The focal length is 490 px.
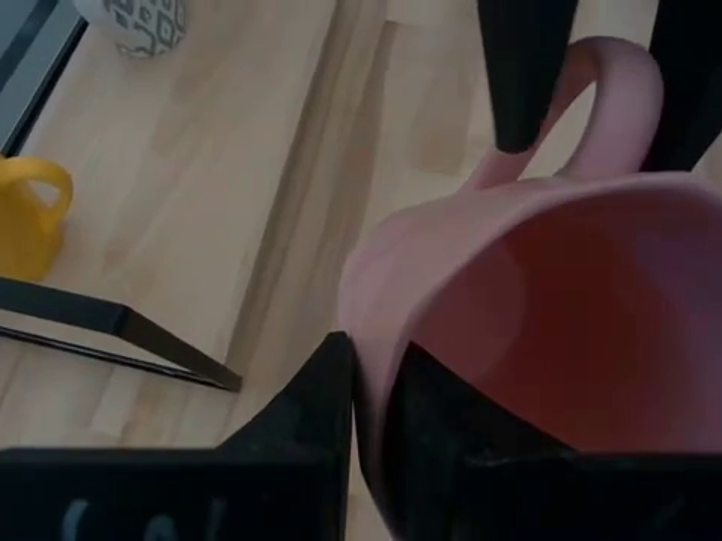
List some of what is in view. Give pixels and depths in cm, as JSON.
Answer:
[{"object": "handle", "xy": [609, 90], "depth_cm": 10.4}]

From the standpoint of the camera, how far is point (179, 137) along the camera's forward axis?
0.349 m

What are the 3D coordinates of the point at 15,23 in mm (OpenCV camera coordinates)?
(-1196, -858, 1599)

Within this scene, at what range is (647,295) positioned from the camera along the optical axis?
0.127 metres

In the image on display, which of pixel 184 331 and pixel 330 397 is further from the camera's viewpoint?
pixel 184 331

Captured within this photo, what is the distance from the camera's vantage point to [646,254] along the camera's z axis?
11.9cm

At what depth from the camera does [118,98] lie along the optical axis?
364 mm

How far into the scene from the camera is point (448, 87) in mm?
427

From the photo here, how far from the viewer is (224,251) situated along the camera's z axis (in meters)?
0.314

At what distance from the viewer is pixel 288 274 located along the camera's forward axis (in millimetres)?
358

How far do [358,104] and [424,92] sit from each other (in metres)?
0.058

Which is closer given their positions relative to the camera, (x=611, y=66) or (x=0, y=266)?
(x=611, y=66)

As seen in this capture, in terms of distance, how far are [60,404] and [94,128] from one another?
203 mm

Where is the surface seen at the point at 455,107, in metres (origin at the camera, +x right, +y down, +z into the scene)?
(0.079, -0.138, 0.419)

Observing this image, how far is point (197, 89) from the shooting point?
36.6 centimetres

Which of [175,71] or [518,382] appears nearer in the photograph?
[518,382]

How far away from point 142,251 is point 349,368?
0.887 ft

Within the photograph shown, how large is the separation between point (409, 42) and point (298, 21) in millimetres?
109
